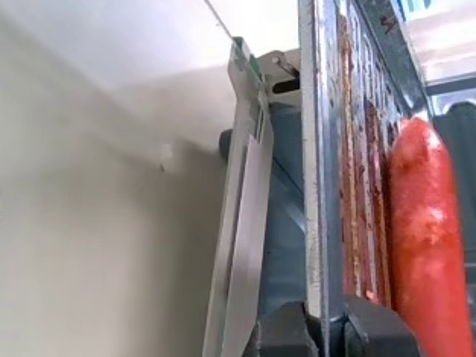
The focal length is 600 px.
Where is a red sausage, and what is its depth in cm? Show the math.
Position in the image: (426, 234)
Edges: (393, 274), (464, 265)
Size in the image = sqrt((464 - 393)**2 + (274 - 265)**2) = 72 px
Actual size ~ 1.7 cm
Depth = focal length * actual size / size in the image = 600 * 1.7 / 72 = 14.2 cm
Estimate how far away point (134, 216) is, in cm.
25.5
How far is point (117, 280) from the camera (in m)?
0.24
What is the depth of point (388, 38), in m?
0.17
